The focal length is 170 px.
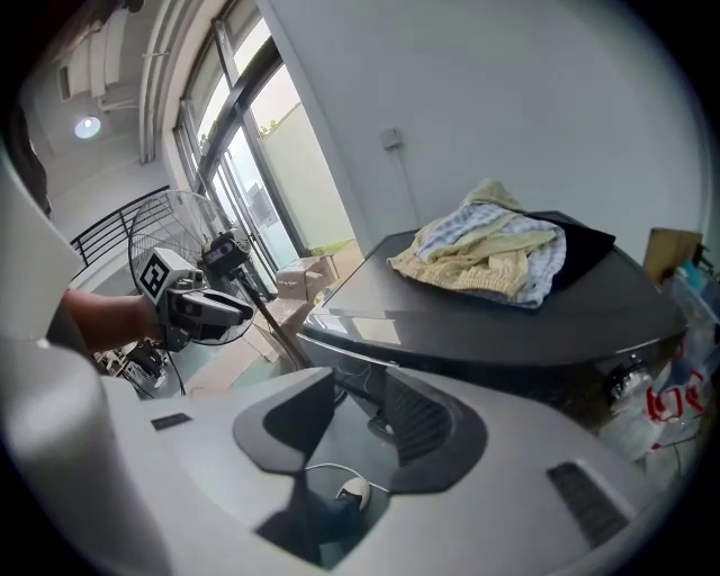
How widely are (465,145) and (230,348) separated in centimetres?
322.8

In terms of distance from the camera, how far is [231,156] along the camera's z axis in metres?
1.555

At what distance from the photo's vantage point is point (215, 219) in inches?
103.96

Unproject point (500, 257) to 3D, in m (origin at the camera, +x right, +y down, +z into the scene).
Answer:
(0.202, -0.044, 0.202)

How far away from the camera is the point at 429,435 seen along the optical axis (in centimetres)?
6.4

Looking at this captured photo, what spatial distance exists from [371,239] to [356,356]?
85.5cm

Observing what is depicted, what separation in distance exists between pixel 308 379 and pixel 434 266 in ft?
0.733

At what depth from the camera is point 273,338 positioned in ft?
3.683

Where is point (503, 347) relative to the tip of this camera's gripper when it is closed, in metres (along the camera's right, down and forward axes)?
(0.144, 0.004, 0.022)

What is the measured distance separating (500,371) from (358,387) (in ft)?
0.643

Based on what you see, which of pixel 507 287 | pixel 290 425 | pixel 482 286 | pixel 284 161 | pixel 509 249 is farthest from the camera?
pixel 284 161

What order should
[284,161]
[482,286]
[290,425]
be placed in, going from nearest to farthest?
1. [290,425]
2. [482,286]
3. [284,161]

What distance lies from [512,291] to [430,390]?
0.164 m

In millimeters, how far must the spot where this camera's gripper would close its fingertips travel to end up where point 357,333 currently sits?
125

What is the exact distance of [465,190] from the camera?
0.597m

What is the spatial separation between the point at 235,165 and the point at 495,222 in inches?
106.27

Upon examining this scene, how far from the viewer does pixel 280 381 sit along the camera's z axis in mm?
76

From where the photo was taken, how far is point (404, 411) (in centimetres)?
8.3

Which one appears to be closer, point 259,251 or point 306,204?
point 306,204

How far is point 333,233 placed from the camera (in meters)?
1.532

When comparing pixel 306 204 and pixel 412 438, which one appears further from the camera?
pixel 306 204

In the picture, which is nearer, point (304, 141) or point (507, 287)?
point (507, 287)

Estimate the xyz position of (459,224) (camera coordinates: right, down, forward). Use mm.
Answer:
(182, -115, 274)

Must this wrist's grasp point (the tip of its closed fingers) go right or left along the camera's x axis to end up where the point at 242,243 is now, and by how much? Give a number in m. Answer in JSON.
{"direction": "left", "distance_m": 0.512}

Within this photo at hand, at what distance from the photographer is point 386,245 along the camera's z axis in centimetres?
53.8

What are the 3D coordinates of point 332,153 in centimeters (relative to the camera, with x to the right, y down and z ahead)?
(-14.5, -71.1, 75.9)

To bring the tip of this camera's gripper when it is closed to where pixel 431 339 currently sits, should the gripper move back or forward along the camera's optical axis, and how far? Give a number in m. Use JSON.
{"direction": "forward", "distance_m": 0.069}
